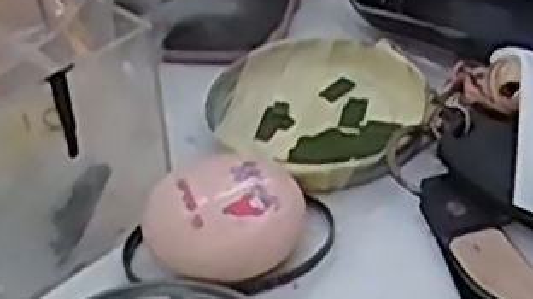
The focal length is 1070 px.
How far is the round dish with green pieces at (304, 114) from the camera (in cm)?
39.3
